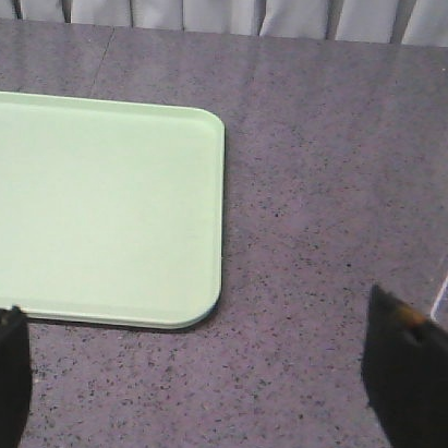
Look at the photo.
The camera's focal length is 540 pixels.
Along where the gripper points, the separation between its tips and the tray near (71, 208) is 30 cm.
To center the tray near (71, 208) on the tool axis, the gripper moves 9 cm to the left and 9 cm down.
